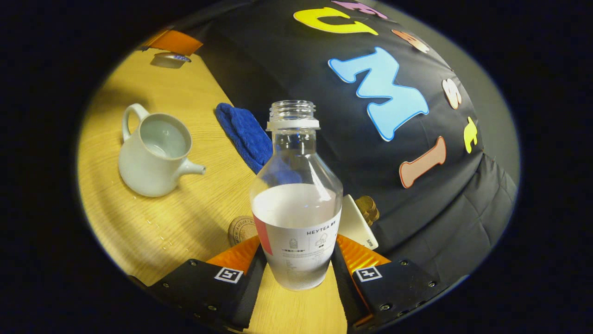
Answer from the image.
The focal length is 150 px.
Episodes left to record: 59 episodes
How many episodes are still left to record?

There are 59 episodes left to record.

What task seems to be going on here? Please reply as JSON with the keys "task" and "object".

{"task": "grasping or moving a bottle", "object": "clear open bottle"}

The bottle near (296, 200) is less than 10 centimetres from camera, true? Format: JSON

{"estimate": true}

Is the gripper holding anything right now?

Yes, it appears to be holding a clear, uncapped bottle with a label between its jaws.

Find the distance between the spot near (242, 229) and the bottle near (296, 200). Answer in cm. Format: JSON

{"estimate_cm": 15.3}

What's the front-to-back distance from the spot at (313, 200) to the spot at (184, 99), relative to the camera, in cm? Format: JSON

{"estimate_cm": 13.9}

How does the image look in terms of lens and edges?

Fisheye view with dark edges

